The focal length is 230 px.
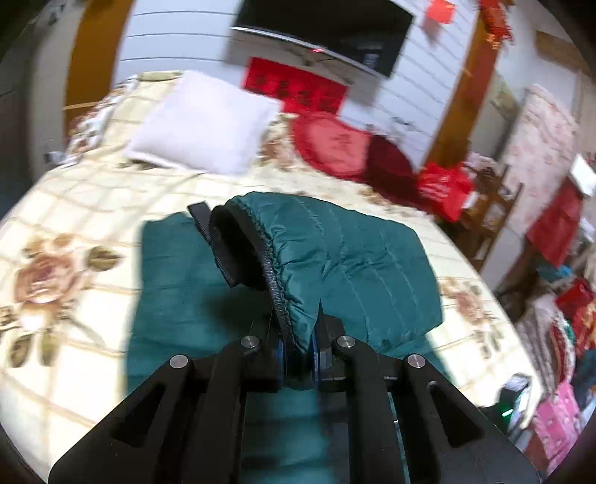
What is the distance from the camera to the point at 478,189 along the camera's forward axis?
101.0 cm

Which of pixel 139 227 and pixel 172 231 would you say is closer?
pixel 172 231

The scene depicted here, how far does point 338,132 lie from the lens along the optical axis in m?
0.96

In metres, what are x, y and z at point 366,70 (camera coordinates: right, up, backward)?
(0.309, 0.755, -0.751)

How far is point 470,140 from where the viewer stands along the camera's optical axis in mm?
1107

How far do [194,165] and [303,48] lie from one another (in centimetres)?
72.7

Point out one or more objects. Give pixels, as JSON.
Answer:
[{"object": "sleeve", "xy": [335, 260]}]

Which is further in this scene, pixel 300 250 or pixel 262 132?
pixel 262 132

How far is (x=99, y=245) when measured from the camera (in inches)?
11.13

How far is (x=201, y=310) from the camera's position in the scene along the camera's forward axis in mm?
237

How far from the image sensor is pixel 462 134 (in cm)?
108.1

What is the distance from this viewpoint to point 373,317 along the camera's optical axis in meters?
0.14

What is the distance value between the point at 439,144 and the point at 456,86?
16.77 inches

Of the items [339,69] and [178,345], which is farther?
[339,69]

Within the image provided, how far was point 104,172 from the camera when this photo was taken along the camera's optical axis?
1.420 ft

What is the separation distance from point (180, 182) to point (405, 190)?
105.4 cm

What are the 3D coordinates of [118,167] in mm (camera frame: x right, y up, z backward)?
(-493, 214, -474)

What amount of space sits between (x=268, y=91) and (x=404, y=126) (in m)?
0.76
